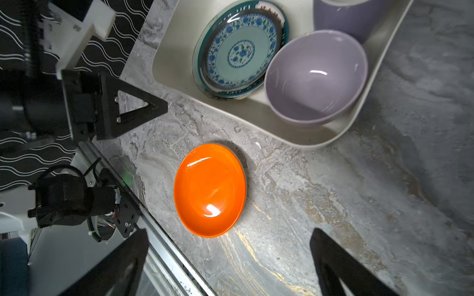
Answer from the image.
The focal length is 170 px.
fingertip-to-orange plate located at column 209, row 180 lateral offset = 3 cm left.
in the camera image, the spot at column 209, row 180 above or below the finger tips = Above.
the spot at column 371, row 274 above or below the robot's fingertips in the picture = Below.
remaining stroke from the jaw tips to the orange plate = 19 cm.
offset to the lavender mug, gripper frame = 14 cm right / 12 cm up / 17 cm forward.
